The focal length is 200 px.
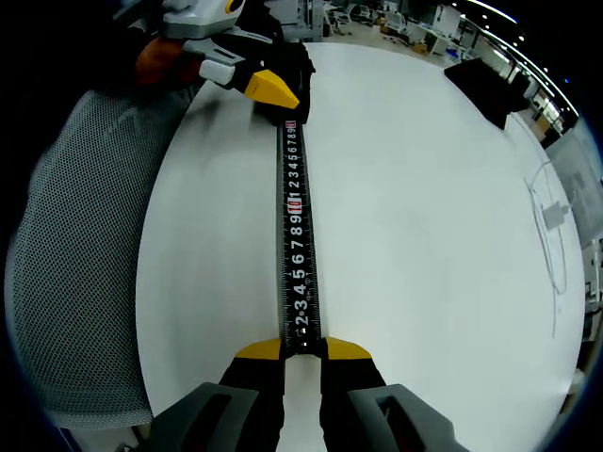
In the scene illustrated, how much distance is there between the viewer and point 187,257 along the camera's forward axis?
143 millimetres

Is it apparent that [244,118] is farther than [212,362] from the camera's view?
Yes

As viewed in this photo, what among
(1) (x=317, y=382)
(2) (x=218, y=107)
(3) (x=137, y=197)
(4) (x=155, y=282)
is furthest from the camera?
(2) (x=218, y=107)

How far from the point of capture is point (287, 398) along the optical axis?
0.108m

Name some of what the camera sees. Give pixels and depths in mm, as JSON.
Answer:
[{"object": "blade", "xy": [294, 234], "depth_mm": 126}]

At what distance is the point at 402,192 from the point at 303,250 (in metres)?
0.103

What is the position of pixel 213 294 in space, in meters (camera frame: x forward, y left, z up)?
(0.134, 0.066, -0.041)

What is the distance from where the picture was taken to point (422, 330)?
0.120 m

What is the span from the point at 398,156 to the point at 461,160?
95 millimetres

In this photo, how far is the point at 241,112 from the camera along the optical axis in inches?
7.64

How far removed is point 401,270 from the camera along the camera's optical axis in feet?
0.443

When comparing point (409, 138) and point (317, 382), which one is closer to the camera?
point (317, 382)

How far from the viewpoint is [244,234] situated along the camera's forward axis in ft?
0.483

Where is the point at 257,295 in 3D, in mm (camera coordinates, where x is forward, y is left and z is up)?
(133, 31, -39)

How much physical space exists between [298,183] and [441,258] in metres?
0.131

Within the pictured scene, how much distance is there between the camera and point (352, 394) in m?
0.053

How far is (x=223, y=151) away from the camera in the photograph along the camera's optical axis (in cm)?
17.5

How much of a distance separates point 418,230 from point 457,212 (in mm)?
56
